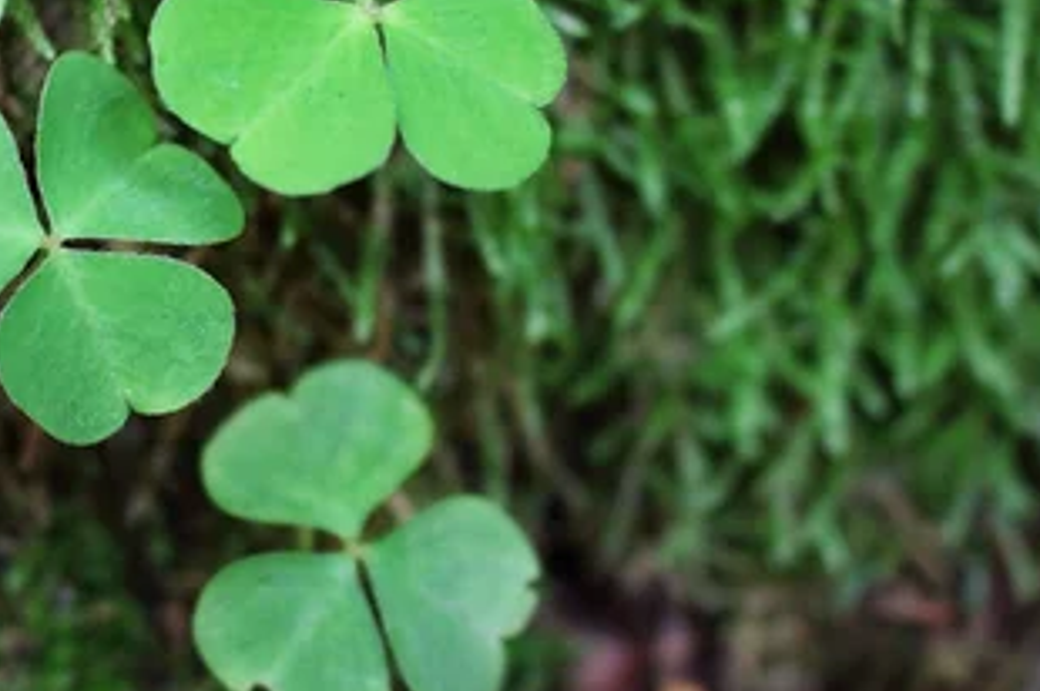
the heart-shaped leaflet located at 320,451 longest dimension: 0.021 m.
